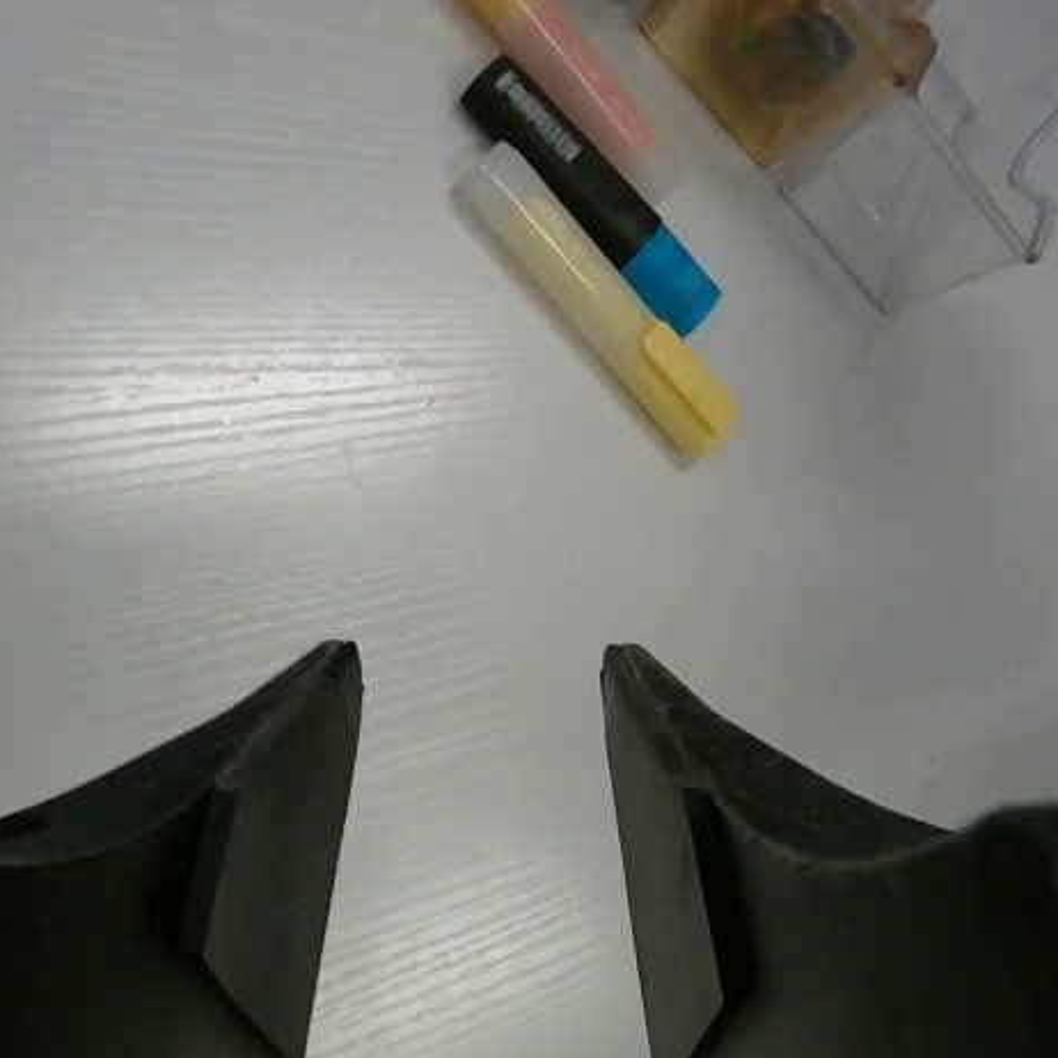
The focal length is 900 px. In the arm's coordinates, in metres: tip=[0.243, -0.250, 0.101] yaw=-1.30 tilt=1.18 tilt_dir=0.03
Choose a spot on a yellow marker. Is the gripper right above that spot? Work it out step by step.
Yellow marker: at (511, 200)
Spot straight below the gripper: (311, 697)
Gap right in the image ≈ 0.050 m
Gap up in the image ≈ 0.150 m
Image right, in the arm's axes = (cos(yaw), sin(yaw)) = (cos(-1.30), sin(-1.30)) = (0.267, -0.964)
Image up, in the arm's axes = (-sin(yaw), cos(yaw)) = (0.964, 0.267)
Move = gap right · image right + gap up · image up = 0.050 · (0.267, -0.964) + 0.150 · (0.964, 0.267) = (0.158, -0.008) m
Goal = tip + move = (0.243, -0.250) + (0.158, -0.008) = (0.401, -0.258) m
Length of the move = √(0.158² + (-0.008)²) = 0.158 m
Lined up (within 0.02 m)? 0.158 ≥ 0.02, so no
